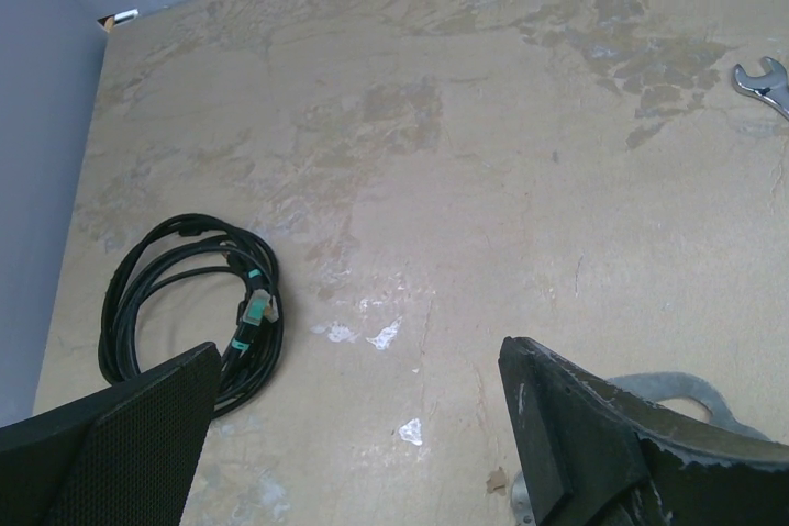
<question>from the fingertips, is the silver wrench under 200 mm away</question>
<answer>no</answer>
